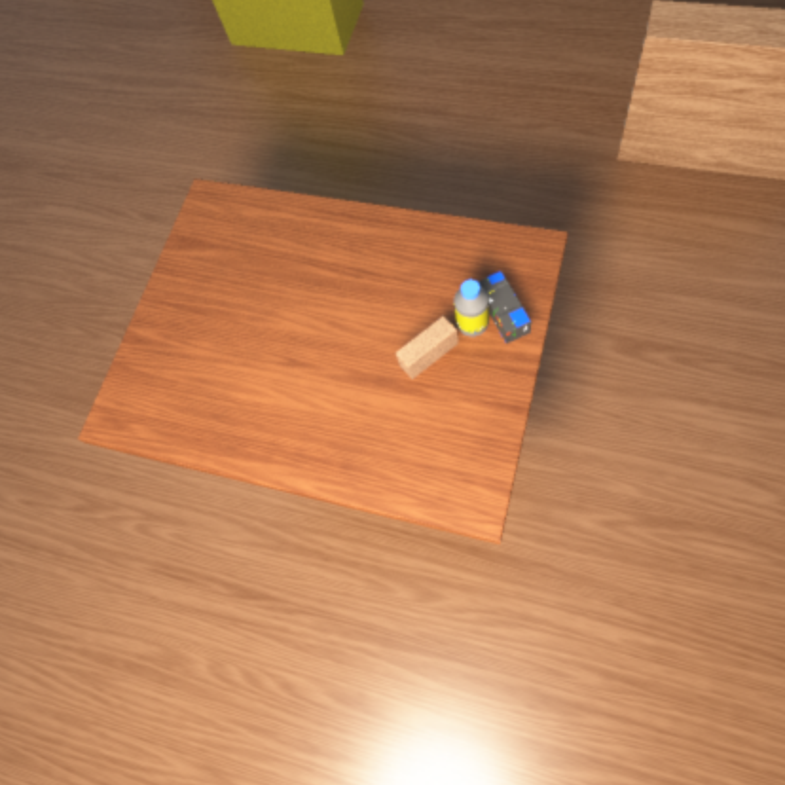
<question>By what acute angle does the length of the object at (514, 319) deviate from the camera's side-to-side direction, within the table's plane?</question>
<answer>Around 67 degrees</answer>
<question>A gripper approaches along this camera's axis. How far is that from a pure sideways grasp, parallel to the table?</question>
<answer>Around 66 degrees</answer>
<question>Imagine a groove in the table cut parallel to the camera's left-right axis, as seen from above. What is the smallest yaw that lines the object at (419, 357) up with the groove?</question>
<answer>Around 38 degrees</answer>
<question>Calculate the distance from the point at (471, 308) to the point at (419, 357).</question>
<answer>Around 5 inches</answer>
